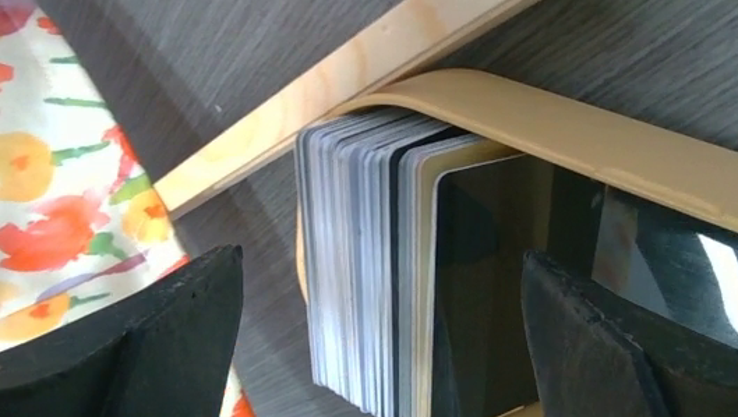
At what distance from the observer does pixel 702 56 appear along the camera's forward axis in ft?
0.46

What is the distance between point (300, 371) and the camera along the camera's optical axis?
31.0cm

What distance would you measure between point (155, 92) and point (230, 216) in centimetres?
7.0

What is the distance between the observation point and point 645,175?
0.12 meters

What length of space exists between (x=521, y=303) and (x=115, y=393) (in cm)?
10.1

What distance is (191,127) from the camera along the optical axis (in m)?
0.28

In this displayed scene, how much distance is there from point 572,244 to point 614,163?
0.04 meters

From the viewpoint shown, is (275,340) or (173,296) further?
(275,340)

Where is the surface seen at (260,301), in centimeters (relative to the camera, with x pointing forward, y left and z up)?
(30.8, 5.4, -4.7)

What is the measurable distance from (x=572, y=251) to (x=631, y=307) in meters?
0.07

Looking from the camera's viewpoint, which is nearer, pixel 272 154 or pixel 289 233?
pixel 272 154

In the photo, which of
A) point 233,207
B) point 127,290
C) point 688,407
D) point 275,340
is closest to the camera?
point 688,407

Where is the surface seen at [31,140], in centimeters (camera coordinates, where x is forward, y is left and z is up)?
(23.5, 13.0, 2.7)

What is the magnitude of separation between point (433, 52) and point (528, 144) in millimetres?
32

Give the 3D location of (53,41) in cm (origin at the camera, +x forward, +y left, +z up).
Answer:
(25.2, 13.2, 7.0)

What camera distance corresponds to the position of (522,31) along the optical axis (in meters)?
0.17

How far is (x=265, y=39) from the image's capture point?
9.05 inches

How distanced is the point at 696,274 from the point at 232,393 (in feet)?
0.55

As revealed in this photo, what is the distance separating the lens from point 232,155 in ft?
0.66

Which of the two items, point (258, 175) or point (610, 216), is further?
point (258, 175)

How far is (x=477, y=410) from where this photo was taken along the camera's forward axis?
166 millimetres

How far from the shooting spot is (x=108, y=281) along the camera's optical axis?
8.98 inches

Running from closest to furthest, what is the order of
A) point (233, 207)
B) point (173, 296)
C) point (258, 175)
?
1. point (173, 296)
2. point (258, 175)
3. point (233, 207)
